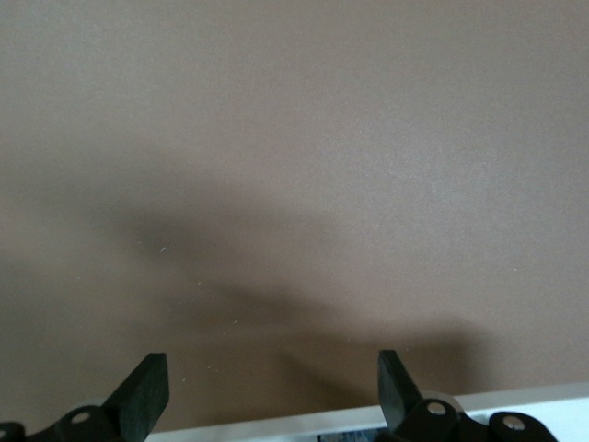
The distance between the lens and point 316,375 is 224 mm.
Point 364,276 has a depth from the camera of 218 mm.
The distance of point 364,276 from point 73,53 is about 217 mm.
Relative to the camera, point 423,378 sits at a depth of 223 mm.
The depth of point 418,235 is 214 mm.
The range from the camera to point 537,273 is 216 mm.
